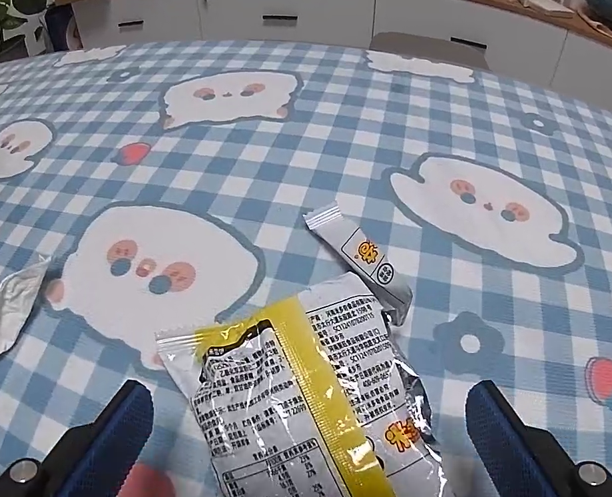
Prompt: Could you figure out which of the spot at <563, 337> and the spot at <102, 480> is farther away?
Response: the spot at <563, 337>

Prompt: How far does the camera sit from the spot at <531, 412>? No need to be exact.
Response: about 131mm

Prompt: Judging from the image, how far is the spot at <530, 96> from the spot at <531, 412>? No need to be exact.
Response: about 265mm

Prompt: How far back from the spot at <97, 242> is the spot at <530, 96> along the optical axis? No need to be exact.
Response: about 98mm

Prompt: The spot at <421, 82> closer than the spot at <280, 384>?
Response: no

